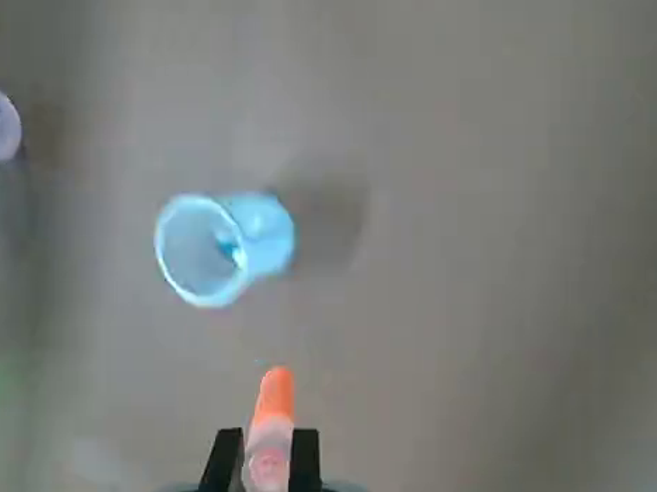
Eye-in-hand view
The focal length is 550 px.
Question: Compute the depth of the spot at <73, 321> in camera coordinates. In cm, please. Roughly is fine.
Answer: 66 centimeters

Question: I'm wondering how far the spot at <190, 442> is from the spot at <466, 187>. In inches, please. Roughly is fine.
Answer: 17 inches

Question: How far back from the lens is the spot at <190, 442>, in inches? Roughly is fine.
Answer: 24 inches

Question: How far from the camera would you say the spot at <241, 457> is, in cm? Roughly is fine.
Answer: 14 centimeters

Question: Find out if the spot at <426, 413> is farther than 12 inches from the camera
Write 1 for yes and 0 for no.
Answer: 1

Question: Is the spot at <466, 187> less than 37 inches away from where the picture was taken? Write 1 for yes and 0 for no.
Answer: 1

